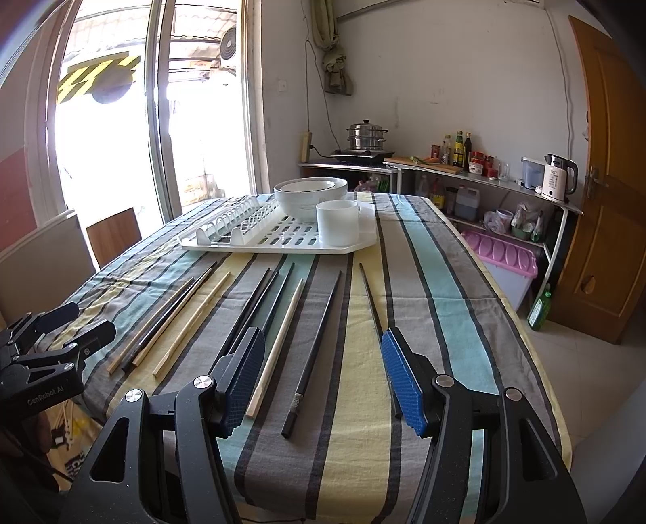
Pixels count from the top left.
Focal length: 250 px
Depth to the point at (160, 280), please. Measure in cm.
Around 34.2 centimeters.

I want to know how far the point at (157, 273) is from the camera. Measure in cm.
Roughly 36.7 centimeters.

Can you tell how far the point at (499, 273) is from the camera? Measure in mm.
Roughly 1096 millimeters.

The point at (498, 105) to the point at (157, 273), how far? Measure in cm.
192.0 centimeters or so.

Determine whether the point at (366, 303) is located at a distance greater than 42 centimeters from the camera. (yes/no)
No

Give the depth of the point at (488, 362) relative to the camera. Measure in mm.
About 192 millimeters from the camera.

